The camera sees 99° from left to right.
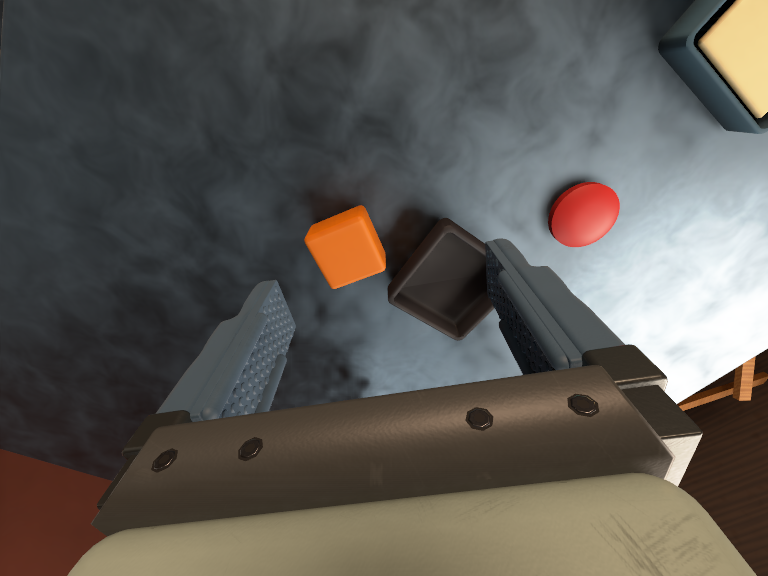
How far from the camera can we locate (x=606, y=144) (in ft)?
1.205

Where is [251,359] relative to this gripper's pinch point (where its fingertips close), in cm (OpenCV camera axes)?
(-4.7, 2.6, -3.6)

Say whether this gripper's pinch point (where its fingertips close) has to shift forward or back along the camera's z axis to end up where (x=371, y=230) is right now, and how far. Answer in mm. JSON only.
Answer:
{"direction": "forward", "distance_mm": 229}

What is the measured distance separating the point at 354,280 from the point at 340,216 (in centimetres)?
7.8

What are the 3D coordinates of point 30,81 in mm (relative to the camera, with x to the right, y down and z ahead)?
(-362, -211, 333)

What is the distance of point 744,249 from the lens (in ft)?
1.424

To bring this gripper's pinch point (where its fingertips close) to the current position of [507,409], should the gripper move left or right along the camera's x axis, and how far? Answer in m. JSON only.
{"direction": "right", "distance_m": 0.022}

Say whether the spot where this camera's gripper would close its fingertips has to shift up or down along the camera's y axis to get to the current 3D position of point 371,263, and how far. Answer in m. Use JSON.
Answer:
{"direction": "up", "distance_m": 0.028}

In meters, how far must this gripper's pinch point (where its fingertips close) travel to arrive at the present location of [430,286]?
0.306

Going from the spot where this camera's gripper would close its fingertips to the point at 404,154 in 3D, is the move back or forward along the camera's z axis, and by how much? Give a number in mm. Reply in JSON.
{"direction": "forward", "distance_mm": 218}

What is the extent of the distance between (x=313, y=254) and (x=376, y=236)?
80 mm

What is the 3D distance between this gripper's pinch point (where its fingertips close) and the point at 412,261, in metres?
0.266

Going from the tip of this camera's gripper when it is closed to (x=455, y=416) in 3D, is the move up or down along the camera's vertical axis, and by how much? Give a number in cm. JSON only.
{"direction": "down", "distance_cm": 2.4}

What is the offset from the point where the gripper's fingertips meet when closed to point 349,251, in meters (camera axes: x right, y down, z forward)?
(-0.040, -0.042, 0.224)

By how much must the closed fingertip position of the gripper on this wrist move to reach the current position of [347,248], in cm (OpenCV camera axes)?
(-4.2, -4.5, 22.2)

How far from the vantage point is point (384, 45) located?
0.320 metres

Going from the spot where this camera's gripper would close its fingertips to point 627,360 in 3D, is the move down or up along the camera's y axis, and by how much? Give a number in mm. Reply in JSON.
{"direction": "down", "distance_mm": 17}

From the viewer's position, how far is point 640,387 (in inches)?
2.69

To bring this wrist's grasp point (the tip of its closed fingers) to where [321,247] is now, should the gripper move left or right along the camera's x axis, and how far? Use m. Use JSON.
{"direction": "left", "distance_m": 0.072}

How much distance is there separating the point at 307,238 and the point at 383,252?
9.7 cm
